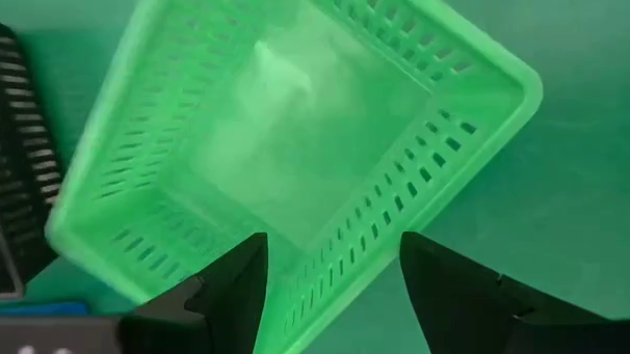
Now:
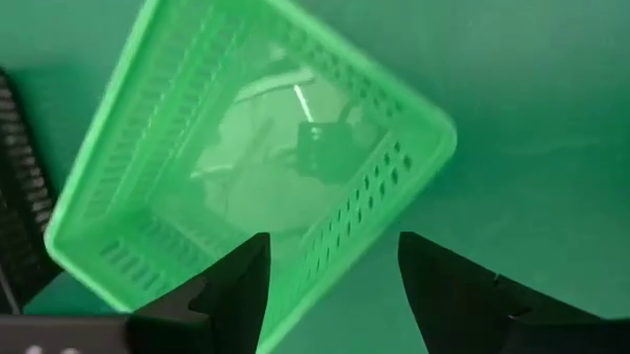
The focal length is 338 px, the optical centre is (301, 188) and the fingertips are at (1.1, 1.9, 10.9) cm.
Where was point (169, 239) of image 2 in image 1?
[185, 224]
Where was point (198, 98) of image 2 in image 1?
[214, 64]
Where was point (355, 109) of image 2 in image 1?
[389, 74]
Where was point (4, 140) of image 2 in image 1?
[10, 104]
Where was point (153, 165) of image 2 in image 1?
[166, 142]
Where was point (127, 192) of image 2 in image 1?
[138, 173]
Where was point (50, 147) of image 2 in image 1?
[59, 115]
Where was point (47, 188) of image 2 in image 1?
[54, 158]
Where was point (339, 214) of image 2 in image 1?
[367, 200]
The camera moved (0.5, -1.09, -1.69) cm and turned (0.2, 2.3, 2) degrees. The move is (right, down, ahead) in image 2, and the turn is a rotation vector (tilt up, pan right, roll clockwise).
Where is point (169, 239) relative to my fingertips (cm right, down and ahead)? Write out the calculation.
Same point in image 1: (185, 224)
Lens distortion: small
Corrected for the turn = (185, 224) rotated by (-0.2, -2.3, -2) degrees = (171, 230)
Disparity in y = 230 - 239 = -9 px, too small to triangulate
Depth ≈ 20.1 cm
Right of the camera = (x - centre x) × depth / focal length = (169 - 301) × 20.1 / 338 = -7.8 cm
Down from the camera = (y - centre y) × depth / focal length = (239 - 188) × 20.1 / 338 = 3.0 cm
Offset = (right, down, depth) - fingertips = (-7.8, 3.0, 20.1) - (1.1, 1.9, 10.9) = (-8.9, 1.1, 9.2) cm
If I closed now, would that point be between the fingertips? no
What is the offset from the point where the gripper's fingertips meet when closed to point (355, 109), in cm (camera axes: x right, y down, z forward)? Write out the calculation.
Same point in image 1: (389, 74)
Lens distortion: small
Corrected for the turn = (389, 74) rotated by (-0.2, -2.3, -2) degrees = (371, 74)
Disparity in y = 74 - 109 = -35 px
Pixels from centre = 74 - 188 = -114 px
Depth = (focal length × move down - pixels from centre × move ahead) / disparity = (338 × (-1.09) - (-114) × (-1.69)) / (-35) = (-368.42 - 192.66) / (-35) = -561.08 / (-35) = 16.0 cm
Right of the camera = (x - centre x) × depth / focal length = (355 - 301) × 16.0 / 338 = 2.6 cm
Down from the camera = (y - centre y) × depth / focal length = (109 - 188) × 16.0 / 338 = -3.7 cm
Offset = (right, down, depth) - fingertips = (2.6, -3.7, 16.0) - (1.1, 1.9, 10.9) = (1.5, -5.6, 5.1) cm
If I closed now, would that point be between the fingertips? no
